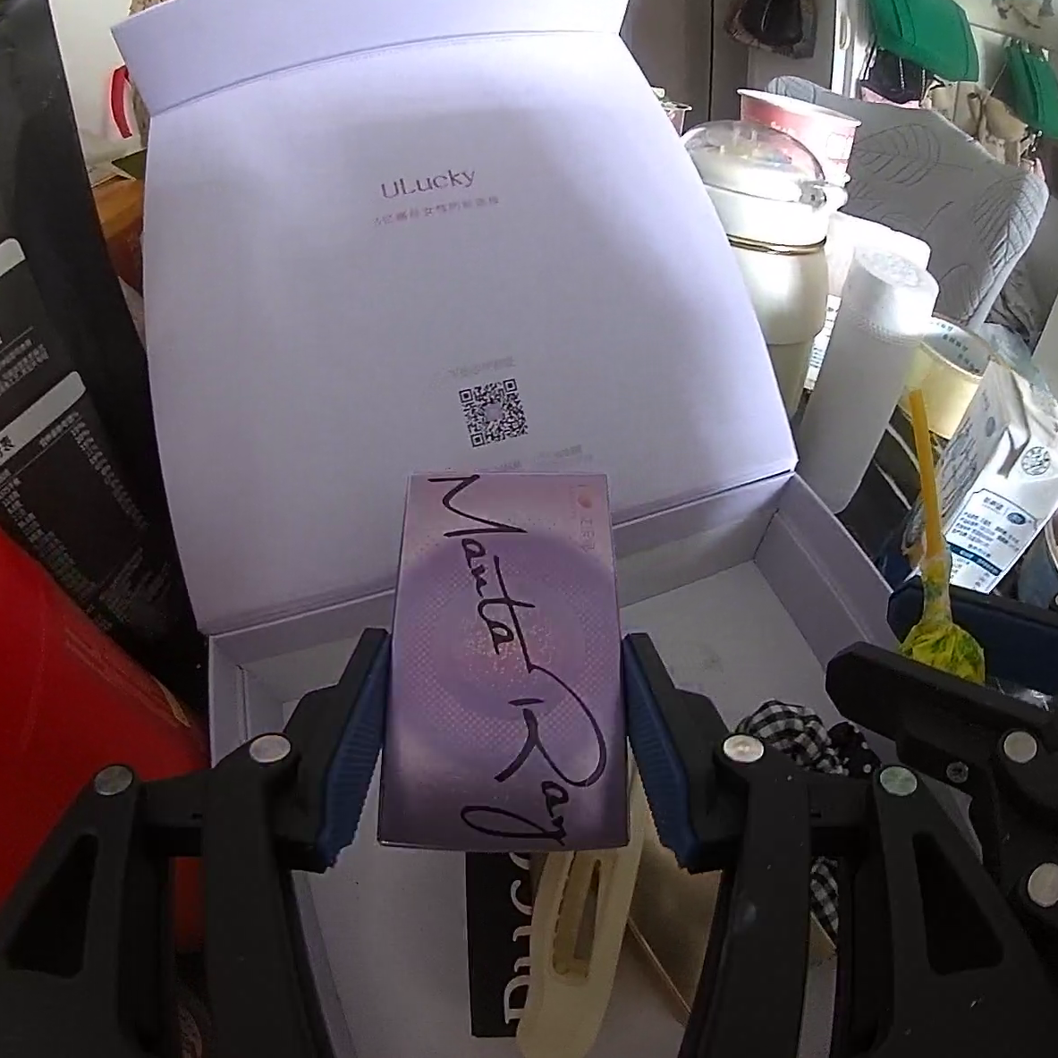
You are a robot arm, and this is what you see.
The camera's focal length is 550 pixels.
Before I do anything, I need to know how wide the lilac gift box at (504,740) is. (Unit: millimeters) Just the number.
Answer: 48
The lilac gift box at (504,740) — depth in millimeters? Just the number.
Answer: 102
